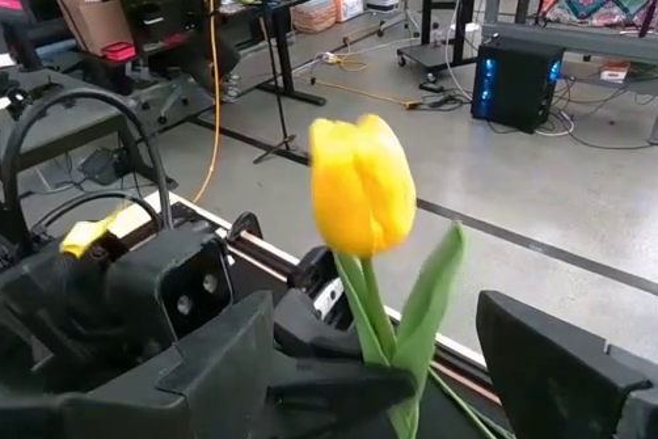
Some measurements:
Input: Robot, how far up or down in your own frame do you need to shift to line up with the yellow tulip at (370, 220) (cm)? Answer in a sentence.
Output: The yellow tulip at (370, 220) is 0.9 cm up.
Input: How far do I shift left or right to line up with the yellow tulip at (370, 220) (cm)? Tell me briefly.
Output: Should be 0.2 cm to the left.
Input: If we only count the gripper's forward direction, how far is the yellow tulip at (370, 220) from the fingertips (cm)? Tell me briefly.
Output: About 4.2 cm along the axis.
